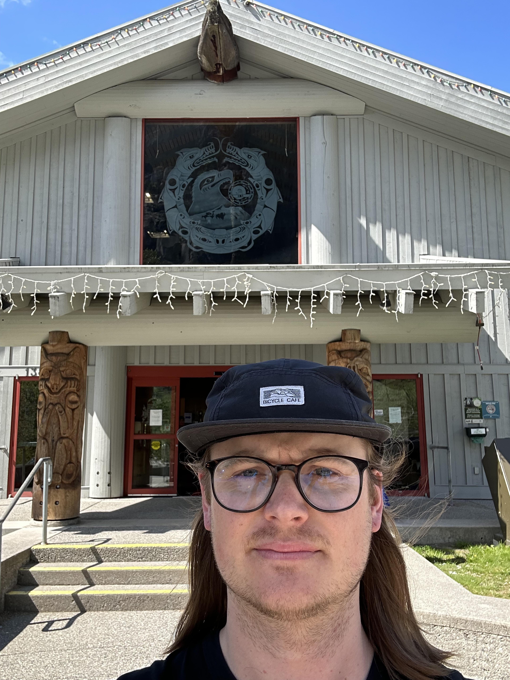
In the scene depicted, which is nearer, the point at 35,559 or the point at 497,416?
the point at 35,559

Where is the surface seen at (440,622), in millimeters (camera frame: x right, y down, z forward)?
(1242, 1897, 3801)

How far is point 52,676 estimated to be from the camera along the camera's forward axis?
147 inches

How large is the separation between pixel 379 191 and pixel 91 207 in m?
4.57

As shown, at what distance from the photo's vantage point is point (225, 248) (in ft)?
28.8

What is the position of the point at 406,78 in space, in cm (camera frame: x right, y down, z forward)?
(226, -390, 845)

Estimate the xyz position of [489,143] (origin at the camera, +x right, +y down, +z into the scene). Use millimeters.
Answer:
(3671, -3079, 8891)

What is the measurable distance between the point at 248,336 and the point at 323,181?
2.98 meters

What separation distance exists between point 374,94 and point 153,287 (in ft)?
16.6

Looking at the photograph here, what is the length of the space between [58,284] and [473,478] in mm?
7297

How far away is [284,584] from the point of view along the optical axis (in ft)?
3.79

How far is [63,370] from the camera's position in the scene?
701cm

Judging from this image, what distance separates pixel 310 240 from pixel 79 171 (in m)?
3.85

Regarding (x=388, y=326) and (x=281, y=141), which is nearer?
(x=388, y=326)

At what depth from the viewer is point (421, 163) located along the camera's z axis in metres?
9.09

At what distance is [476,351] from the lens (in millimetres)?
9812

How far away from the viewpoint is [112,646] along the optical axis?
165 inches

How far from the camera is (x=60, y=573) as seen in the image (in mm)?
5363

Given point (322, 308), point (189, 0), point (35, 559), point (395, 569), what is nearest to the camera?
point (395, 569)

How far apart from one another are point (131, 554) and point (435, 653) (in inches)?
187

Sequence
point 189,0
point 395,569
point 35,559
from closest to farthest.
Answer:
1. point 395,569
2. point 35,559
3. point 189,0

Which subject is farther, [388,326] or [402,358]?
[402,358]

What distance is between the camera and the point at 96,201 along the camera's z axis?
895 centimetres
